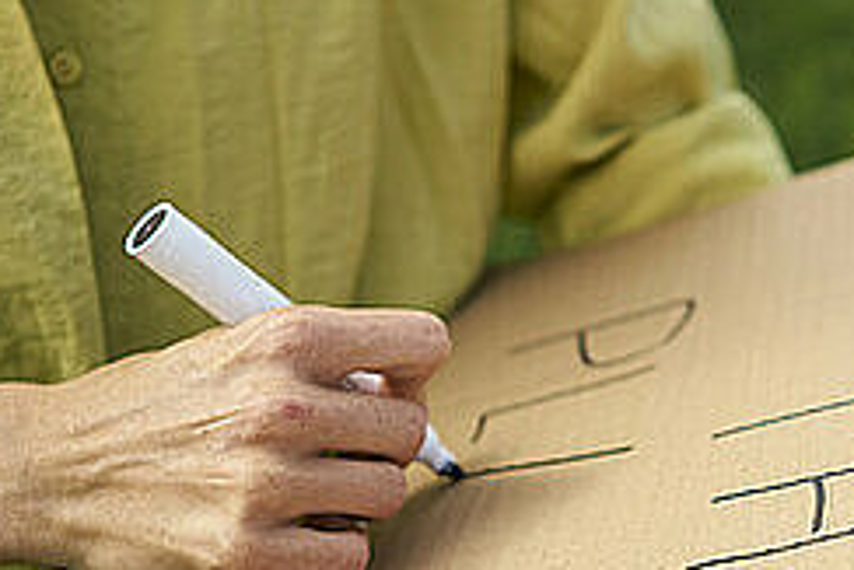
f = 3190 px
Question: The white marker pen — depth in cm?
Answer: 98.0 cm

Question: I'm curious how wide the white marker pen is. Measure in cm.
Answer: 1.8 cm

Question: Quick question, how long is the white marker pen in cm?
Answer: 12.5 cm

